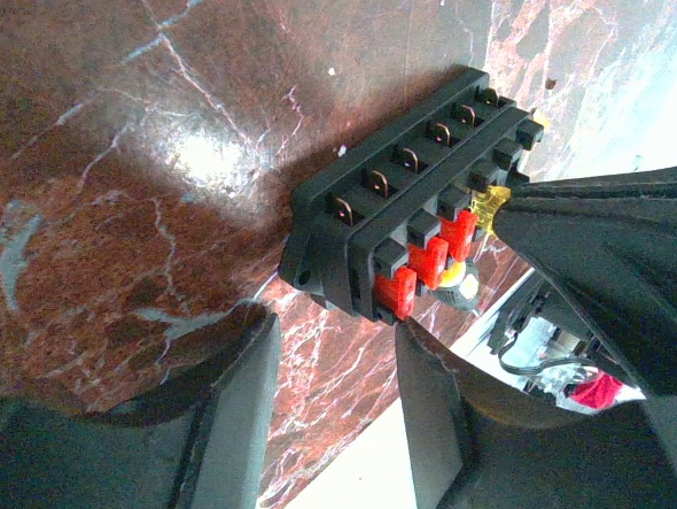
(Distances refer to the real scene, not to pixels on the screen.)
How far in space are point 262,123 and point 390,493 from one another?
0.394m

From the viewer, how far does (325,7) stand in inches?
4.13

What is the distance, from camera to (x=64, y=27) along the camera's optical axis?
70 mm

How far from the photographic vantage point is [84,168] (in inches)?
3.24

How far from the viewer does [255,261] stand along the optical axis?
129 mm

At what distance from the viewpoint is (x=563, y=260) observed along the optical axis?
0.131 m

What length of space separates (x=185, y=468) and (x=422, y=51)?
0.131m

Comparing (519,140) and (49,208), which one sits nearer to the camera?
(49,208)

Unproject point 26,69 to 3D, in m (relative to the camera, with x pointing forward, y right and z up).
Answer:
(0.069, -0.048, 0.028)

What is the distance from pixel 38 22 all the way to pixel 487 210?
12.7 centimetres

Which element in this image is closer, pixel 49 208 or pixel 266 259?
pixel 49 208

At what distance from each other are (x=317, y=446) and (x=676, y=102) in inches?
24.46

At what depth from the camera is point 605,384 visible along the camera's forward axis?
0.802 meters

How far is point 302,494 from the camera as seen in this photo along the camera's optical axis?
25.6cm

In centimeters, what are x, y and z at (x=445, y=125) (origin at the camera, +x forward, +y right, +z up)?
(14.8, 3.5, 4.2)

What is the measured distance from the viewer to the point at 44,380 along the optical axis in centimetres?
9.7

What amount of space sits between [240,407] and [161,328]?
3.7 centimetres

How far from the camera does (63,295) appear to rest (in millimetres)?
91

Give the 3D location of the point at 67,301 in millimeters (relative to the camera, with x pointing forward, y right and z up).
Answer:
(92, -56, -10)

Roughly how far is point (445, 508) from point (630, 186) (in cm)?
9.7

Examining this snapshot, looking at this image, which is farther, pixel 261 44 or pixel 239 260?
pixel 239 260

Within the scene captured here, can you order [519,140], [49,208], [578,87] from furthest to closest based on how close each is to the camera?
[578,87], [519,140], [49,208]

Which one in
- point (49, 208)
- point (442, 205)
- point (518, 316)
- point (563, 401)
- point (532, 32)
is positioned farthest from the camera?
point (563, 401)
